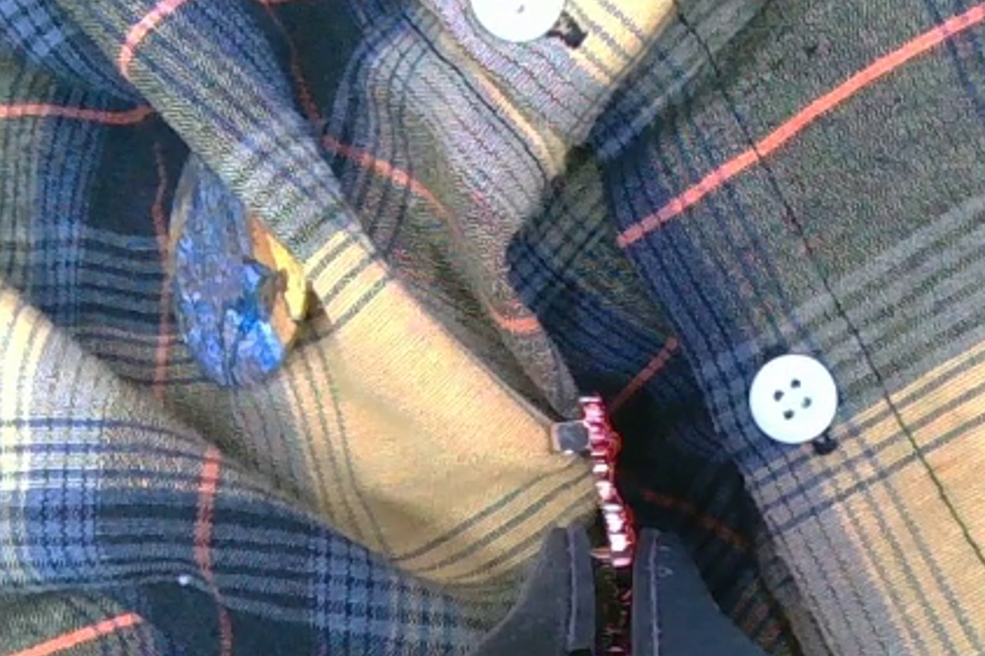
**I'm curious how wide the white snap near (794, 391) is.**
To fit around the white snap near (794, 391), the fingers should spread 0.5 inches.

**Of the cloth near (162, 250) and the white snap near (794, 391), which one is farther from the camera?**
In terms of distance to the camera, between the white snap near (794, 391) and the cloth near (162, 250) the larger belongs to the cloth.

